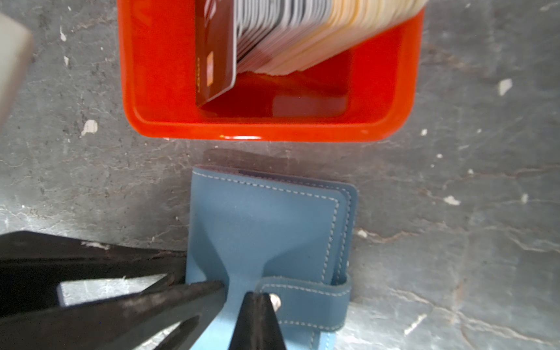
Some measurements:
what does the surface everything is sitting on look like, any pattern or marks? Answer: It's mottled grey with pale vein-like lines and small whitish flecks.
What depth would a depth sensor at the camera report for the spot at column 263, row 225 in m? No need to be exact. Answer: 0.10 m
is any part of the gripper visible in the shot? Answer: Yes, black gripper parts show at the left and bottom edges.
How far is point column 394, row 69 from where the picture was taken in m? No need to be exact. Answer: 0.07 m
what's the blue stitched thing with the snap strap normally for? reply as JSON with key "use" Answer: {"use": "carrying cards or money"}
